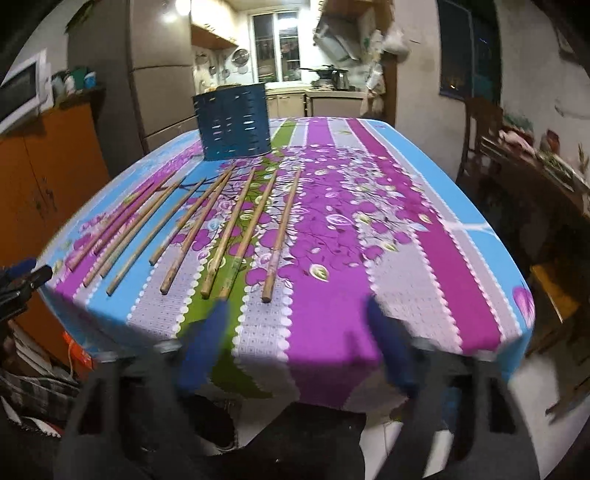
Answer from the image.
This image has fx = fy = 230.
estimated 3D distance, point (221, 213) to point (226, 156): 20.7 centimeters
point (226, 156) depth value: 40.4 centimeters
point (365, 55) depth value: 151.0 centimeters
